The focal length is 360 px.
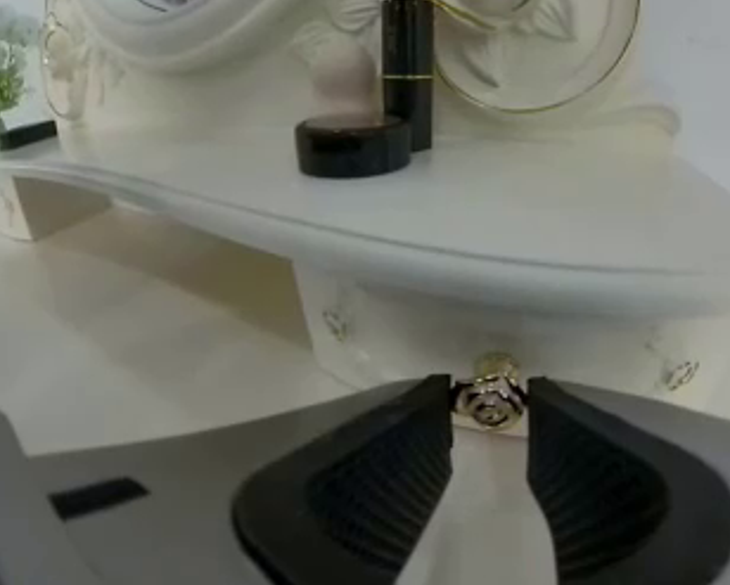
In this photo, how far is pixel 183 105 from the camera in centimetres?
28.8

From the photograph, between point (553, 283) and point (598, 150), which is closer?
point (553, 283)

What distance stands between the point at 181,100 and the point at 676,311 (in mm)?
366

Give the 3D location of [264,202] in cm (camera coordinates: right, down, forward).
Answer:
(-3.6, -3.0, 12.5)

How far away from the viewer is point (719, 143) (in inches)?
5.16

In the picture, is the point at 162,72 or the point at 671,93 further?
the point at 162,72

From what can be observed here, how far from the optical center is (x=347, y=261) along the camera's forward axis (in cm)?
10.3

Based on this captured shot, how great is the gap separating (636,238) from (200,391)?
0.205m

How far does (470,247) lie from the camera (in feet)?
0.288

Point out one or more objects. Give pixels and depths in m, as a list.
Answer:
- dark tube (406, 72): 0.150 m

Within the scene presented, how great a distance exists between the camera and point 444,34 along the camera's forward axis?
0.156 metres

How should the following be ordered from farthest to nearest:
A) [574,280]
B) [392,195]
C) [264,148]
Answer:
[264,148], [392,195], [574,280]

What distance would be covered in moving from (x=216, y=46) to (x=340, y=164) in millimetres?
184

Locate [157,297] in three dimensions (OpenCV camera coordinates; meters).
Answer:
(-0.149, 0.008, 0.261)

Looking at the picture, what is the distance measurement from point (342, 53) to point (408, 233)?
0.416 ft

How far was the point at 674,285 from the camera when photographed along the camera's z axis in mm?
65

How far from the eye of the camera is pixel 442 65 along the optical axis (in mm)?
168

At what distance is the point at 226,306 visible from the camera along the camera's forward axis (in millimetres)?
245
